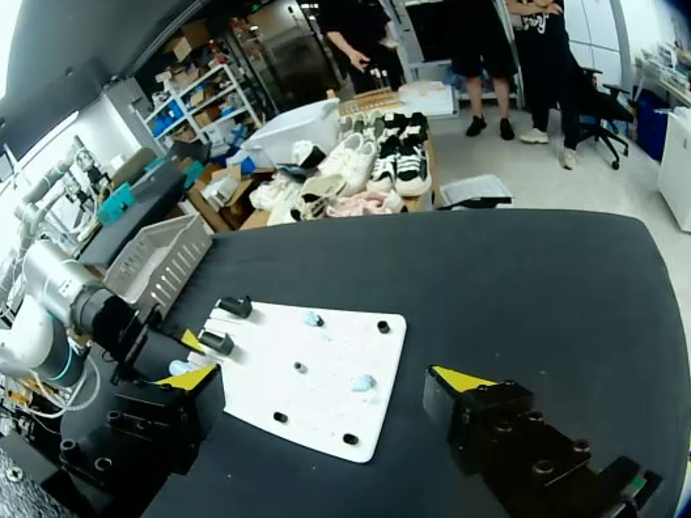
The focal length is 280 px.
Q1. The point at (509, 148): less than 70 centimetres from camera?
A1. Nope

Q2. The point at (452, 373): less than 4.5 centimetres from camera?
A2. Nope

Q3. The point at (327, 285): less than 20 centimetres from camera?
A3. Nope

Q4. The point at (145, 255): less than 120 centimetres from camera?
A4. Yep

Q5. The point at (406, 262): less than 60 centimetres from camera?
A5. Yep

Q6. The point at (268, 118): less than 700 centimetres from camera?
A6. Yep

